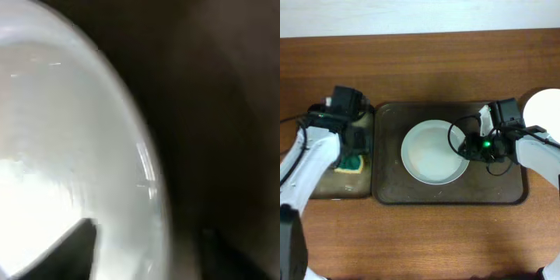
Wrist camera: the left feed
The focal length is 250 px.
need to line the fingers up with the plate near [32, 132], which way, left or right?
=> The answer is left.
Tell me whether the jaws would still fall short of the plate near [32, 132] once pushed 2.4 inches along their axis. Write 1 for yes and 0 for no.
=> 0
